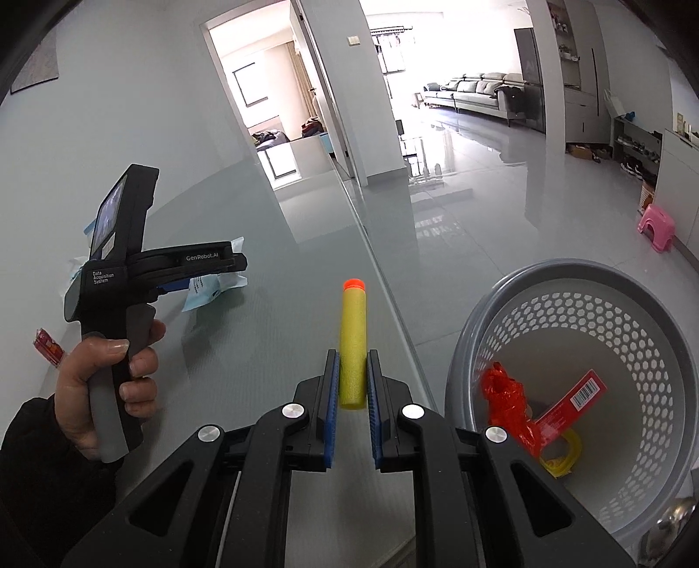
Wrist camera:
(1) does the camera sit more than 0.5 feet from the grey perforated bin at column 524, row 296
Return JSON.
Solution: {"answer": true}
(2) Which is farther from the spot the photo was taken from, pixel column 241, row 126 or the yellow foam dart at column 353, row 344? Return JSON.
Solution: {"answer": "pixel column 241, row 126"}
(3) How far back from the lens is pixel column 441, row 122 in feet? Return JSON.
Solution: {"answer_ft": 11.7}
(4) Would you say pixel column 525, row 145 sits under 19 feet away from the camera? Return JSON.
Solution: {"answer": true}
